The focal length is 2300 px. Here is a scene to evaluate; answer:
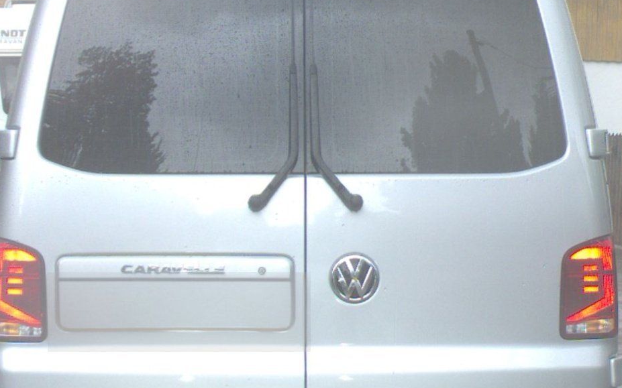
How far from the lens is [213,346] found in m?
6.23

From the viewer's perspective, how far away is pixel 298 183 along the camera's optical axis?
6318 mm

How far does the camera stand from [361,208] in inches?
245

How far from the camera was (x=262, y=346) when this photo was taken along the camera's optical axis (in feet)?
20.4

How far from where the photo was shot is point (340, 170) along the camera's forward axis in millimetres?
6288

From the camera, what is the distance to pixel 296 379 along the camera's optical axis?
624cm

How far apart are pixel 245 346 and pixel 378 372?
1.20 feet

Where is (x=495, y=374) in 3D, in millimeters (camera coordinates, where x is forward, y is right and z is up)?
(6257, 502, -489)

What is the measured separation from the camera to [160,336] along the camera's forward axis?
625 centimetres

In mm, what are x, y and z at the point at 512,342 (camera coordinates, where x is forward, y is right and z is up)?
(6258, 547, -403)

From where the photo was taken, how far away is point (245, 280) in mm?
6199

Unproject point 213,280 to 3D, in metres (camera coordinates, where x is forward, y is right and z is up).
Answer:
(6.23, -0.26, -0.23)

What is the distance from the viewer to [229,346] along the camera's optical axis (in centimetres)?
623
